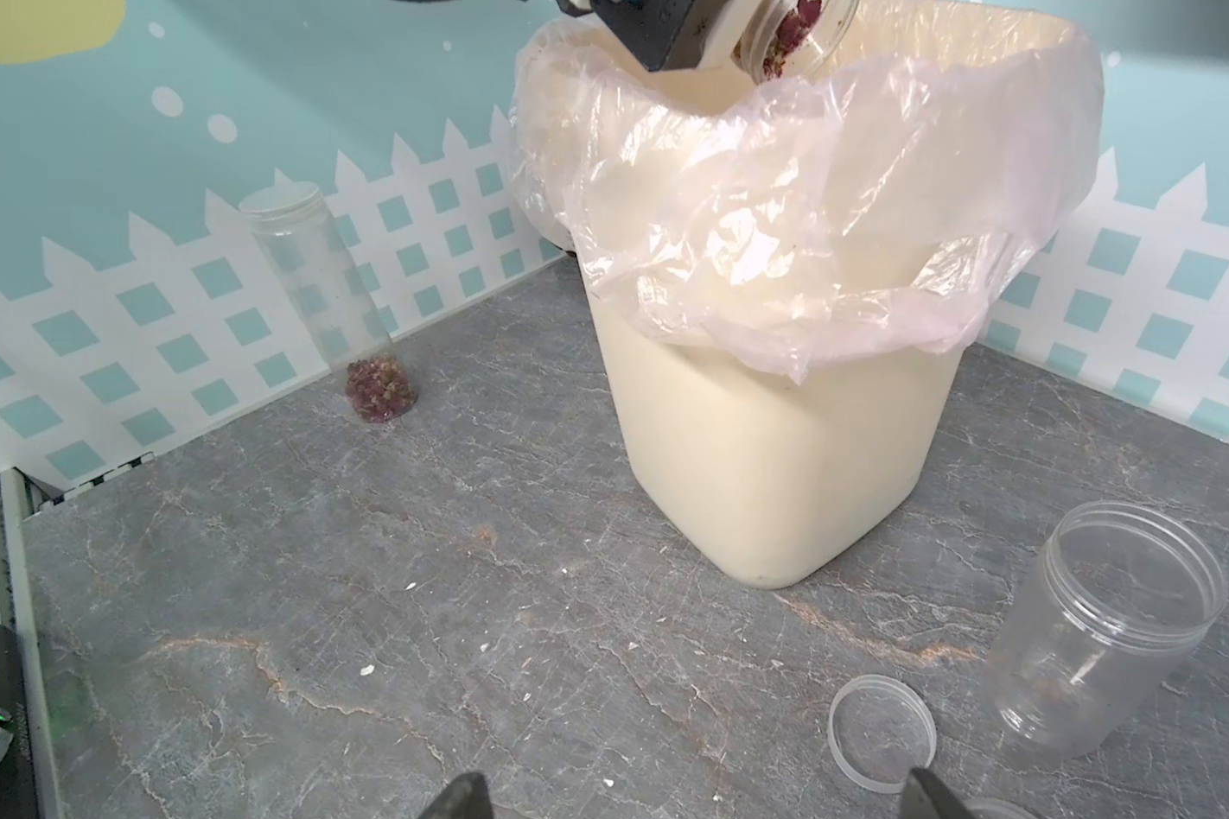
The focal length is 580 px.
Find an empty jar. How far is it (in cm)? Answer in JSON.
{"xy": [1103, 640], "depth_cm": 23.5}
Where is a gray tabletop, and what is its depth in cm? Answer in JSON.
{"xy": [420, 614], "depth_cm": 39.1}
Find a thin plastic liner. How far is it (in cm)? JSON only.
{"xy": [824, 182], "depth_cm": 17.4}
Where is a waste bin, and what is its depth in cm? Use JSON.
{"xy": [779, 435], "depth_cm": 27.9}
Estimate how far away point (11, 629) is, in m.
0.402
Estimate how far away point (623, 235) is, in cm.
21.8
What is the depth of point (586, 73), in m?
0.230
